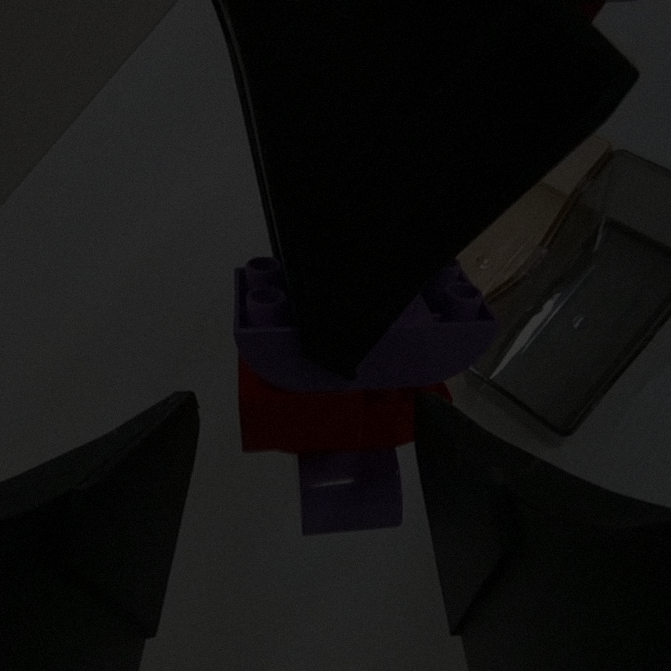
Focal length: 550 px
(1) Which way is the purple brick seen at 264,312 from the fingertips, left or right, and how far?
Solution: 0.8cm left
